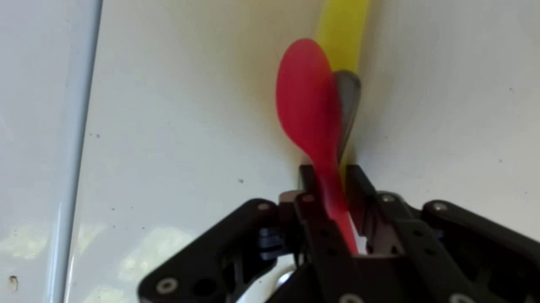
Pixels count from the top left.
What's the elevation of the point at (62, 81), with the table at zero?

Approximately 0.000 metres.

